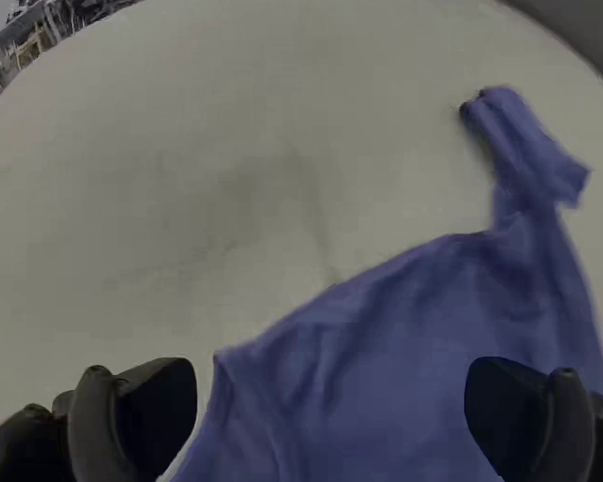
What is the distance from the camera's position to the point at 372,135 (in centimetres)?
20.3

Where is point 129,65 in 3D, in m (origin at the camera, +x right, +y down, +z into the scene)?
(-0.267, -0.257, 0.294)

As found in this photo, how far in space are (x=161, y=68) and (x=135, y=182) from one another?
204 millimetres

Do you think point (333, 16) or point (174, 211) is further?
point (333, 16)

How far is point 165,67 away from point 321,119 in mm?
241

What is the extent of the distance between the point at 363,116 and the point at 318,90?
0.055 m

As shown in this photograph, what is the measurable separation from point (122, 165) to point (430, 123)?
0.922 ft

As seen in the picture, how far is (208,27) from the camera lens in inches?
13.01

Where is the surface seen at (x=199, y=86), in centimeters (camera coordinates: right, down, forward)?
(-11.3, -16.3, 24.5)

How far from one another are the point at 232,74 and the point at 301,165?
6.36 inches

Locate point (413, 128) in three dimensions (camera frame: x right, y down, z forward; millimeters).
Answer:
(97, -99, 207)

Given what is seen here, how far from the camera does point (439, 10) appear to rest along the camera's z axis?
390 millimetres

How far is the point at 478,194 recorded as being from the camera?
0.177 metres

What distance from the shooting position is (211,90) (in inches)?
9.46

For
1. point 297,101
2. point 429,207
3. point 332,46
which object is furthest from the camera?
point 332,46

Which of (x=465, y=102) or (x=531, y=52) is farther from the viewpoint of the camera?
(x=531, y=52)

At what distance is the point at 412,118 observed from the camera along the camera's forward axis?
8.38 inches

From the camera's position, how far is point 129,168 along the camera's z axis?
7.83 inches

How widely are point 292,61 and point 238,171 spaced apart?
0.170m

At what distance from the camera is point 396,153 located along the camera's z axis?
0.636 feet

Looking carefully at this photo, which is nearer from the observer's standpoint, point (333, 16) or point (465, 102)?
point (465, 102)

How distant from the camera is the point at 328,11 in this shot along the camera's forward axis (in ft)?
1.139

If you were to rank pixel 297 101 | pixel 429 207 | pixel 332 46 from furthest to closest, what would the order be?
pixel 332 46, pixel 297 101, pixel 429 207
